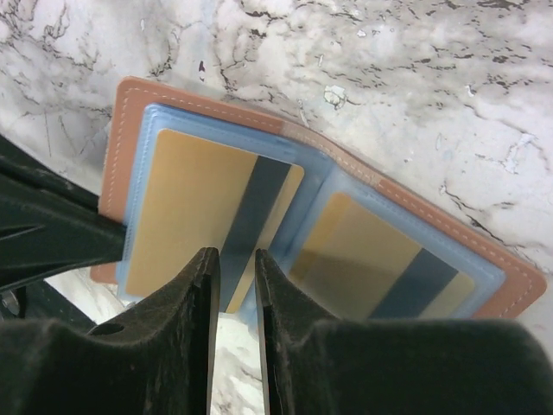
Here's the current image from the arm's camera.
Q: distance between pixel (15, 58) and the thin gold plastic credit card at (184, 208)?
Approx. 18.5 cm.
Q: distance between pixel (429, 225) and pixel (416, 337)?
Approx. 10.4 cm.
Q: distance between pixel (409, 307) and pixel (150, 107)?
Approx. 11.5 cm.
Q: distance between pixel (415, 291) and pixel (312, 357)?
Approx. 10.7 cm.
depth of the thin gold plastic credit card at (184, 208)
Approx. 14.4 cm.
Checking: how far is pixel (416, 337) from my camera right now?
Approx. 3.3 cm.
